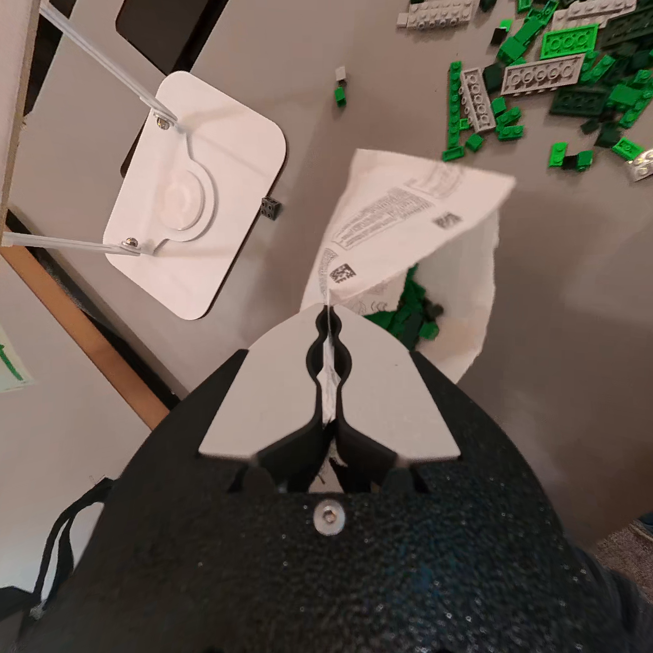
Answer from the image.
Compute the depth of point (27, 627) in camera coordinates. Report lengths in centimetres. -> about 20.3 cm
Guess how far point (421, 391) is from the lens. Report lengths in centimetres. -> about 8.1 cm
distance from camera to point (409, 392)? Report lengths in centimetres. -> about 8.0 cm
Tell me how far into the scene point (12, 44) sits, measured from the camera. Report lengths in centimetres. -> about 13.4 cm
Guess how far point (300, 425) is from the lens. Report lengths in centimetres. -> about 7.0 cm
